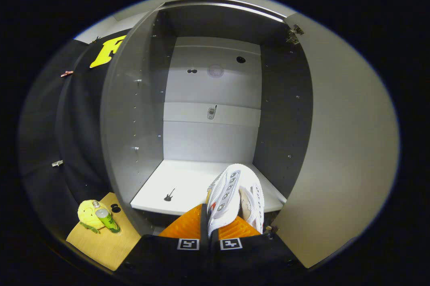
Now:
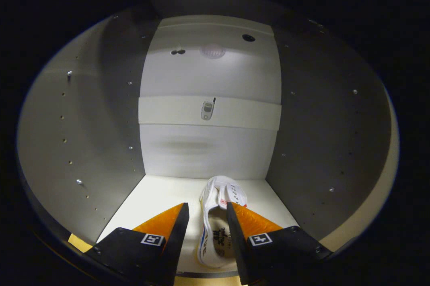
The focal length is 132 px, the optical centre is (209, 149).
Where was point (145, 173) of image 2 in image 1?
[164, 158]
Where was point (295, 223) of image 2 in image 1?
[274, 186]
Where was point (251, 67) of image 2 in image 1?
[241, 84]
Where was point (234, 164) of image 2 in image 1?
[229, 150]
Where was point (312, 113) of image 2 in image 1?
[277, 113]
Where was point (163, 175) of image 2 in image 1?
[177, 159]
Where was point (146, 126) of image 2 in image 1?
[168, 122]
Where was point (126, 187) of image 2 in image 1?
[153, 164]
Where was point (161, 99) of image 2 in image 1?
[180, 104]
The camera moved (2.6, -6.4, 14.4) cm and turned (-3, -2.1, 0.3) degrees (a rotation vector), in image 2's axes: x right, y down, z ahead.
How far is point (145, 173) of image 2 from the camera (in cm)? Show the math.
Match in image 1: (164, 158)
Lens distortion: too large to triangulate
Estimated depth ≈ 34.5 cm
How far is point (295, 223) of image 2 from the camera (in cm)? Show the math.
Match in image 1: (274, 186)
Lens distortion: too large to triangulate
Estimated depth ≈ 17.2 cm
